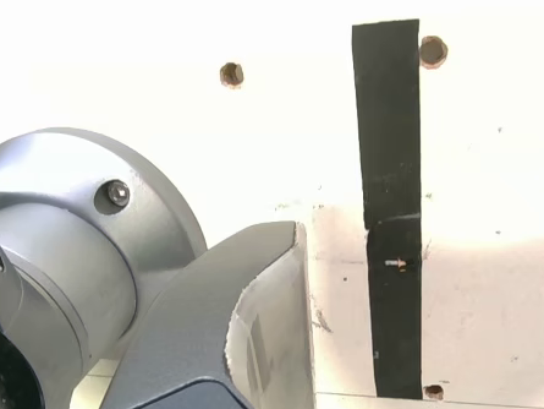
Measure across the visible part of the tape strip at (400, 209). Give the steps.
Real size: about 2.0 cm
Edges: (363, 210), (421, 209)
Size in pixels = sqrt((421 - 363)^2 + (210 - 209)^2) = 58 px
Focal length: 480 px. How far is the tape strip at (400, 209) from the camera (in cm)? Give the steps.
Distance = focal length * real size / size in pixels = 480 * 2.0 / 58 = 16.6 cm
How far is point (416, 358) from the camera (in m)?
0.200
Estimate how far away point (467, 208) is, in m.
0.164
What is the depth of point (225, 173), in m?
0.176
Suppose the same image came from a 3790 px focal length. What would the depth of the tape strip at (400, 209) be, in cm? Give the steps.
Distance = focal length * real size / size in pixels = 3790 * 2.0 / 58 = 130.7 cm
